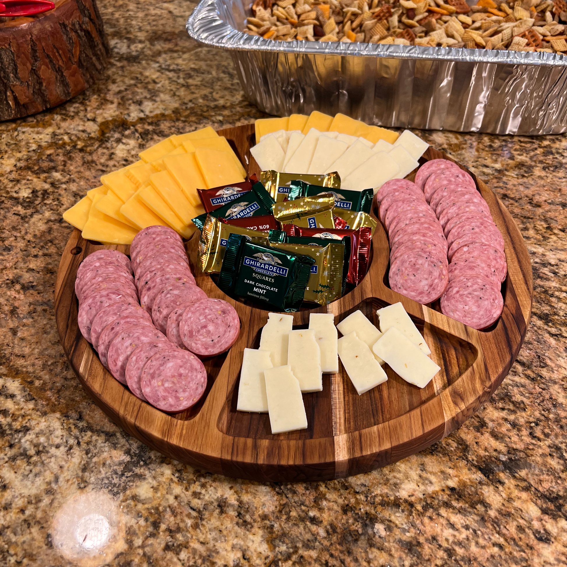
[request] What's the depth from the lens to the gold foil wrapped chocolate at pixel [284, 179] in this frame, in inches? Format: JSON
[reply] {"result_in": 25.4}
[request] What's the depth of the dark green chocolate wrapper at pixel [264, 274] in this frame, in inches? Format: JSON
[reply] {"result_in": 22.4}
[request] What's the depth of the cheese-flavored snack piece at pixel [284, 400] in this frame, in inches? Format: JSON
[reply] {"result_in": 19.6}
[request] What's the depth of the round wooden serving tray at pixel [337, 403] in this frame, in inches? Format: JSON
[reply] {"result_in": 20.2}
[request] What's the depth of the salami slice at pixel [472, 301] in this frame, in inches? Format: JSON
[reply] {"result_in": 21.4}
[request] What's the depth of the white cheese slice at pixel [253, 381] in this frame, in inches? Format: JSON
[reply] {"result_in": 20.2}
